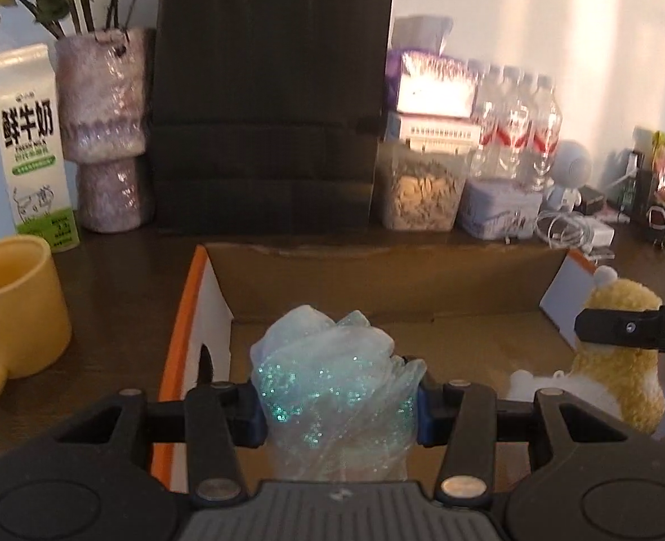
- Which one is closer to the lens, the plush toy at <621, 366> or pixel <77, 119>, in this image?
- the plush toy at <621, 366>
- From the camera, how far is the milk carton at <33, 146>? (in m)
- 0.35 m
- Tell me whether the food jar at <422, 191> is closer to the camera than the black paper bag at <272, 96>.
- no
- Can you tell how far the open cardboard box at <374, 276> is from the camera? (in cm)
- 33 cm
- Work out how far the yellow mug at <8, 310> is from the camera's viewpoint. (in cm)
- 22 cm
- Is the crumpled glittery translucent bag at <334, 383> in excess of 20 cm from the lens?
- no
